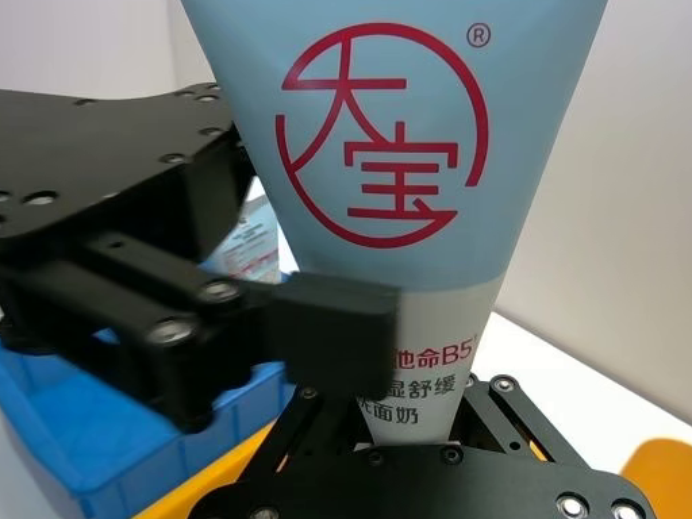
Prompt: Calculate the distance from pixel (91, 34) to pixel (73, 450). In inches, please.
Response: My estimate is 27.3 in.

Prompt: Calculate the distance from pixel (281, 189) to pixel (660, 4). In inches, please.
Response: My estimate is 16.4 in.

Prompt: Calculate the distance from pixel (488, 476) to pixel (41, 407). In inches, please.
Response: My estimate is 18.3 in.

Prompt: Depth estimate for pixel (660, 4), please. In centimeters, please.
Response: 39.1 cm from the camera.

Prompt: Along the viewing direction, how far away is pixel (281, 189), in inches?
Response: 4.3 in, roughly.

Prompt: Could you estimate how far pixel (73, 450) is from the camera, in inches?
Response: About 17.0 in.

